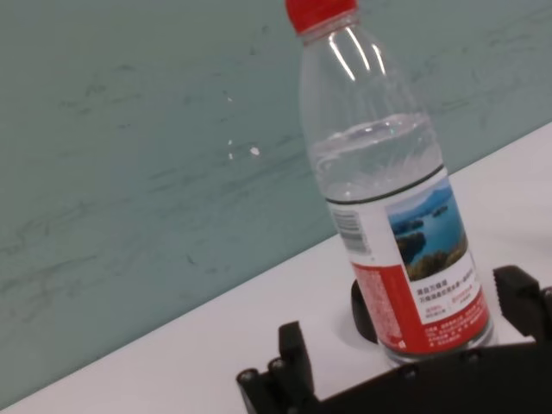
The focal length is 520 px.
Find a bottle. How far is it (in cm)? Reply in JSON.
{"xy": [374, 151], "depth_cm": 23.7}
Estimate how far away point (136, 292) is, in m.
0.506
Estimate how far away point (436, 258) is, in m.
0.250
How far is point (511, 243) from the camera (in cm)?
42.7
